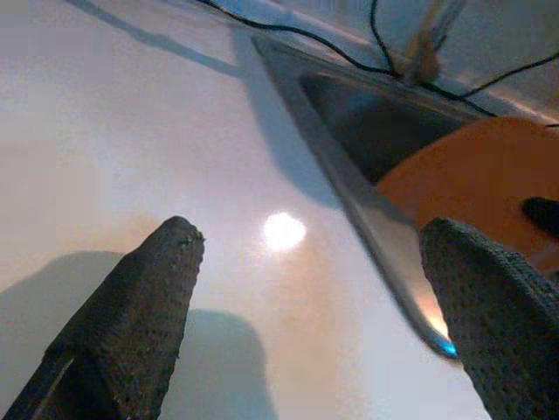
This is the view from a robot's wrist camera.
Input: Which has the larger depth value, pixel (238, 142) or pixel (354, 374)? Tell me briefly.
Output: Pixel (238, 142) lies farther out.
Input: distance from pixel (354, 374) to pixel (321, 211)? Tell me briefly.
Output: It comes to 9.3 cm.
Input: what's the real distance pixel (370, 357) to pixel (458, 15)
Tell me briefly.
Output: 58.9 cm
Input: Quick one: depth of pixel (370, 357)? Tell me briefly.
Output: Approximately 13.8 cm.
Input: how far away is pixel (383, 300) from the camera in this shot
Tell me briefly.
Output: Somewhere near 16.4 cm.
